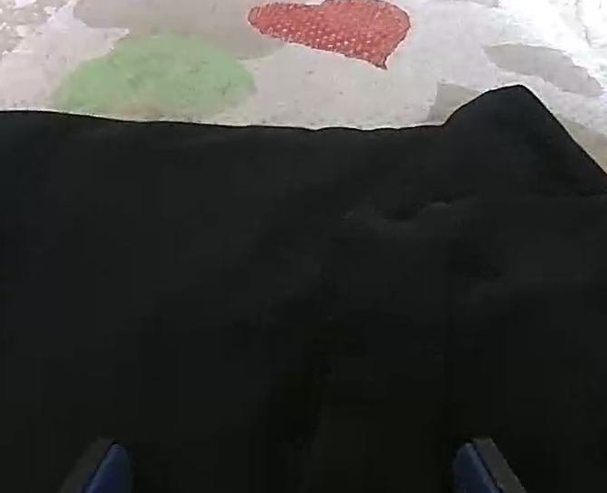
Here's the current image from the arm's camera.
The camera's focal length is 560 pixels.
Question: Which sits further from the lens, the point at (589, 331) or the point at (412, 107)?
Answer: point at (412, 107)

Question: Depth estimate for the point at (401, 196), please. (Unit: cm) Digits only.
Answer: 17.6

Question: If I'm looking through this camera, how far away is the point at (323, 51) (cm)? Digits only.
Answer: 27.7

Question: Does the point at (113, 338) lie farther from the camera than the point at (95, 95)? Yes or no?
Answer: no

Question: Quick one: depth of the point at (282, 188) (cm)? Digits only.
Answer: 17.7

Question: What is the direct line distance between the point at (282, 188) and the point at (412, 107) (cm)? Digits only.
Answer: 10.0

